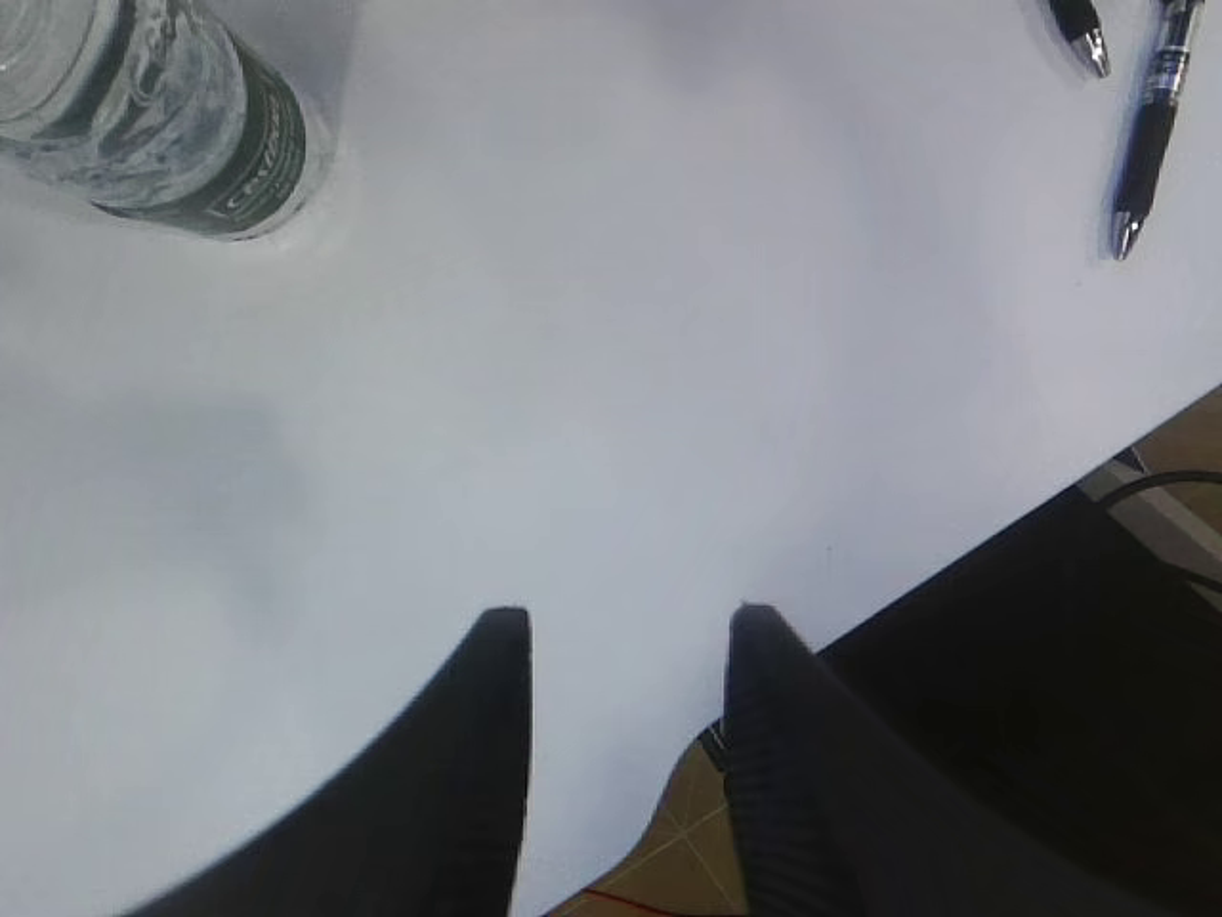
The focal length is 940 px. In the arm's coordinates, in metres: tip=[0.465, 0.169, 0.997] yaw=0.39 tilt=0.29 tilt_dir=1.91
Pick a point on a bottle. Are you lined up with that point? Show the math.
Bottle: at (138, 106)
Going straight down, the gripper lands at: (611, 461)
Error right in the image ≈ -0.108 m
Error up in the image ≈ 0.095 m
Image right, in the arm's axes = (cos(yaw), sin(yaw)) = (cos(0.39), sin(0.39)) = (0.925, 0.380)
Image up, in the arm's axes = (-sin(yaw), cos(yaw)) = (-0.380, 0.925)
Move = error right · image right + error up · image up = -0.108 · (0.925, 0.380) + 0.095 · (-0.380, 0.925) = (-0.136, 0.047) m
New position = tip + move = (0.465, 0.169) + (-0.136, 0.047) = (0.329, 0.216) m
Length of the move = √((-0.136)² + 0.047²) = 0.144 m
Lined up (within 0.02 m)? 0.144 ≥ 0.02, so no
